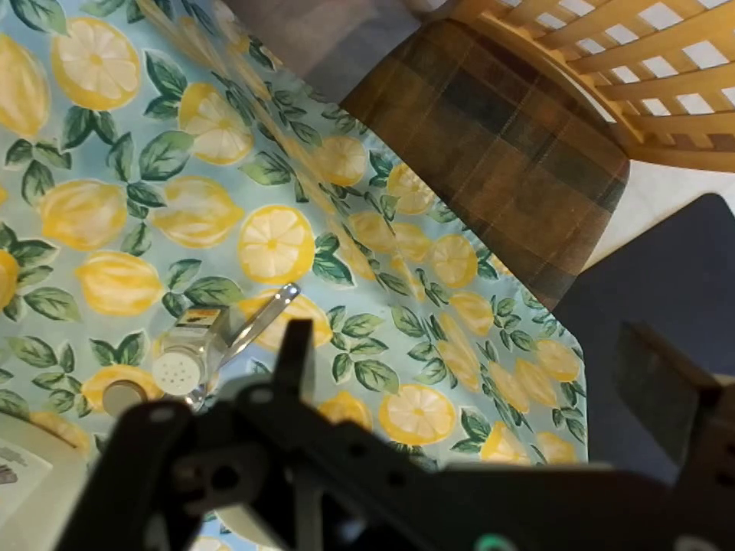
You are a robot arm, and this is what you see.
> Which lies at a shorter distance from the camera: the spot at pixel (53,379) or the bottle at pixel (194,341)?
bottle at pixel (194,341)
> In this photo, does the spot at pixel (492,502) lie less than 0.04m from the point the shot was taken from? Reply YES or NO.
NO
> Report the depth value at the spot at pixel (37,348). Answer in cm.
56.5
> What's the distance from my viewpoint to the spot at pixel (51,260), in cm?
53.6
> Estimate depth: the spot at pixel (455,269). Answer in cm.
81.7
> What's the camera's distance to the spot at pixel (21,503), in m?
0.495
